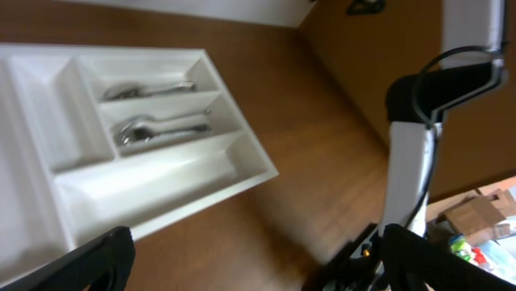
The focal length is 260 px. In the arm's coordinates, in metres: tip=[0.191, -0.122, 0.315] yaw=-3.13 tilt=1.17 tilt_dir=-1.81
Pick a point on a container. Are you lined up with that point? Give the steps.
Container: at (152, 182)
Going straight down, the gripper lands: below the image
Offset right in the image ≈ -0.009 m
Offset up in the image ≈ 0.177 m
Image right, in the arm's axes = (cos(yaw), sin(yaw)) = (cos(-3.13), sin(-3.13)) = (-1.000, -0.012)
Image up, in the arm's axes = (-sin(yaw), cos(yaw)) = (0.012, -1.000)
Move = offset right * image right + offset up * image up = -0.009 * (-1.000, -0.012) + 0.177 * (0.012, -1.000) = (0.011, -0.177) m
Target = tip + move = (0.191, -0.122) + (0.011, -0.177) = (0.202, -0.299) m
Length of the move = sqrt(0.011^2 + (-0.177)^2) = 0.177 m
Lined up (within 0.02 m)? 0.177 >= 0.02, so no
